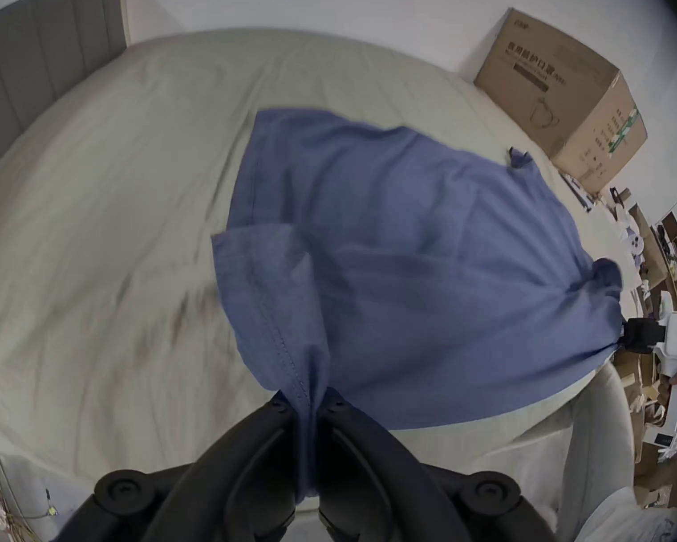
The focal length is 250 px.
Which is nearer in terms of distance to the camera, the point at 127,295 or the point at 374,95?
the point at 127,295

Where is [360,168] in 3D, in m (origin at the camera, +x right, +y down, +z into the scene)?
(0.023, -0.102, 0.241)

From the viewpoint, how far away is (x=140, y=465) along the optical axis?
8.4cm

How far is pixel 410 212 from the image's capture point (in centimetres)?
22.6

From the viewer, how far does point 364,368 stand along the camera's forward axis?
5.88 inches

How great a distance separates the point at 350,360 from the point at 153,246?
159 mm

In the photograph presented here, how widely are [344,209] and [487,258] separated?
0.15 metres

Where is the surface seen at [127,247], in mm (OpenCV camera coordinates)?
(-156, -19, 144)

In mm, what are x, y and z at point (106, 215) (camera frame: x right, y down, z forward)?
(-195, -51, 150)

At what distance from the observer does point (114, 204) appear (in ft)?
0.51

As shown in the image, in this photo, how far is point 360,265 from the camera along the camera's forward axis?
0.607 feet

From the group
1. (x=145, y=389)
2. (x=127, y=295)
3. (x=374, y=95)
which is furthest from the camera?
(x=374, y=95)

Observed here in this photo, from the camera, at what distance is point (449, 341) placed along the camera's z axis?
173mm

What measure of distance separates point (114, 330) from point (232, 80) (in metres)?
0.39

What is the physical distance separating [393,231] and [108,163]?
30.0 centimetres

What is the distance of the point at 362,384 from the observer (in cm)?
14.5

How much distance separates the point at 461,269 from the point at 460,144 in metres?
0.28

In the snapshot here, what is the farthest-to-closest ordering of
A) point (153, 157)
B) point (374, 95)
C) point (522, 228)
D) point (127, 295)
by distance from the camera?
point (374, 95)
point (522, 228)
point (153, 157)
point (127, 295)

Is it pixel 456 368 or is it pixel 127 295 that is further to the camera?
pixel 456 368

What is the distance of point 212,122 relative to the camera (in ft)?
0.78

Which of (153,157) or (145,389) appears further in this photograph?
(153,157)

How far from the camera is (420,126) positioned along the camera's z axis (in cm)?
35.2

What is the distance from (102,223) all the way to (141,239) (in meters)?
0.05
